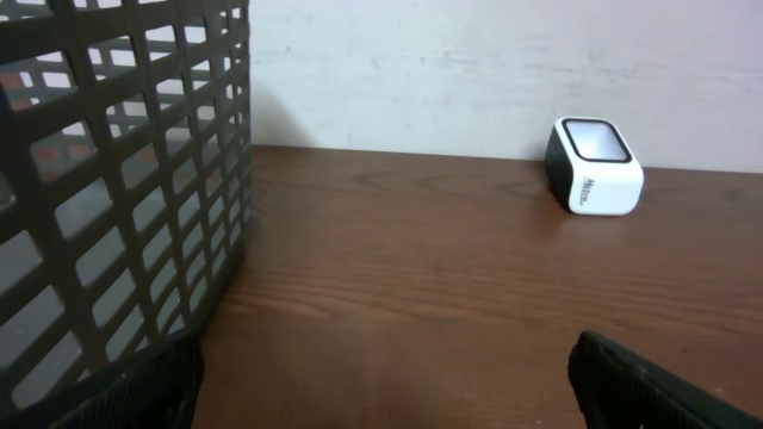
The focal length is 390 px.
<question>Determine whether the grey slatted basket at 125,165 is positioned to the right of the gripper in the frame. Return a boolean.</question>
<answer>false</answer>
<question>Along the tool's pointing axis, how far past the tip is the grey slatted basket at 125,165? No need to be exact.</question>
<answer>The approach depth from the fingertips to the grey slatted basket at 125,165 is about 10 cm.</answer>
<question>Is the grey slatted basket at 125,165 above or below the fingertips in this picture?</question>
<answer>In the picture, the grey slatted basket at 125,165 is above the fingertips.</answer>
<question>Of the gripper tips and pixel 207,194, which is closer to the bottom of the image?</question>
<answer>The gripper tips are nearer the bottom of the image than pixel 207,194.</answer>
